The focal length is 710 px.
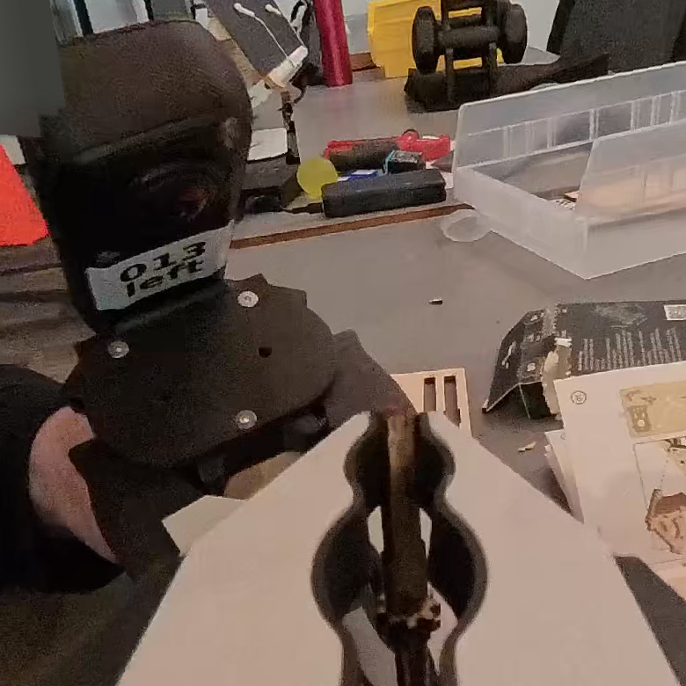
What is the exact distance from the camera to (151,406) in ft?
0.653

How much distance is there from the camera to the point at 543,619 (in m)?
0.078

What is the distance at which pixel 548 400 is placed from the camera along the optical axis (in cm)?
37.5

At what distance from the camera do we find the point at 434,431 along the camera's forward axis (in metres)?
0.122

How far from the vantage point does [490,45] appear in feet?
4.050

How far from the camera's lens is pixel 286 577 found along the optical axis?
8.7 cm

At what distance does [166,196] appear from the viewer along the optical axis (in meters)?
0.166
